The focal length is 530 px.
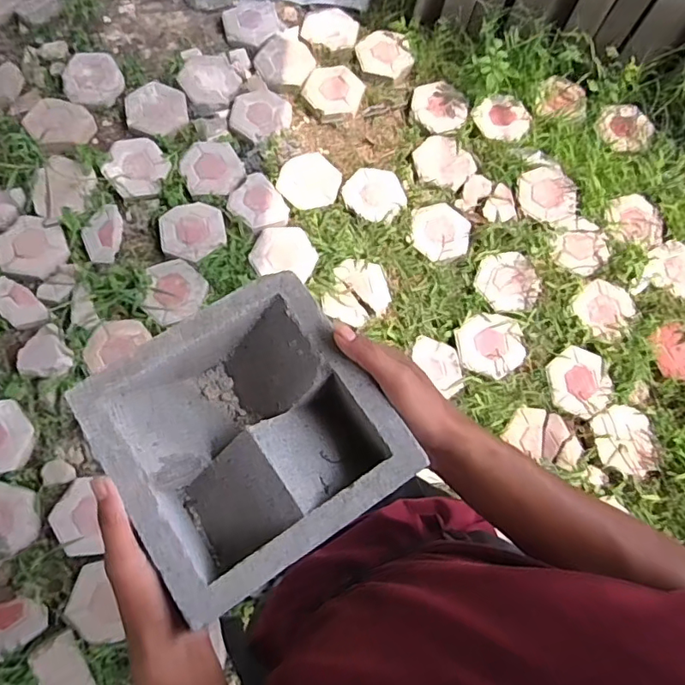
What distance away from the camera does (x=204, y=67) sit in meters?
1.847

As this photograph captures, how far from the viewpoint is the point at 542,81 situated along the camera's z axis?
72.61 inches

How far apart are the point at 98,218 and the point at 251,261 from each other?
502 mm

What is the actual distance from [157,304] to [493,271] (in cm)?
105.1

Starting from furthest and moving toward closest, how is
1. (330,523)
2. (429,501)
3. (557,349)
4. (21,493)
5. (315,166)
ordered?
1. (315,166)
2. (557,349)
3. (21,493)
4. (429,501)
5. (330,523)

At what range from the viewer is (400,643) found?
30.6cm

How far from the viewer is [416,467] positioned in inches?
15.38

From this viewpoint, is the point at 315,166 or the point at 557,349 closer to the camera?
the point at 557,349

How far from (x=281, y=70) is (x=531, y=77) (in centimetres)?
86.6

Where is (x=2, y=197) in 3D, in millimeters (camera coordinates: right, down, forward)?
(-1073, -456, 1642)

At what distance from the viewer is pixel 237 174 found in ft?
5.679

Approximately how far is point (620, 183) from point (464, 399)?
92.5 cm

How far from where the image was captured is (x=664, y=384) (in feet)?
5.319

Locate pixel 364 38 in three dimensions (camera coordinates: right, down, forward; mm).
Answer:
(79, -1095, 1907)

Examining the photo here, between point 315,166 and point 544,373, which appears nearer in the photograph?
point 544,373

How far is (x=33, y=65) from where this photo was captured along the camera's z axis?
1812 mm

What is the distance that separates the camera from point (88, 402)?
387mm

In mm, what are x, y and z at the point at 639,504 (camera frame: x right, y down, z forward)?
(837, 457, 1505)

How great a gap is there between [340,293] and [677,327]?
104.7cm

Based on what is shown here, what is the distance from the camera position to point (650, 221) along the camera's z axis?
1.759 meters

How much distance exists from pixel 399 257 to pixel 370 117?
55.5 centimetres

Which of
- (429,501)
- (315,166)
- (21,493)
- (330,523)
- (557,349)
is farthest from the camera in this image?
(315,166)

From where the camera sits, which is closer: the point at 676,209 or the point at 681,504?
the point at 681,504
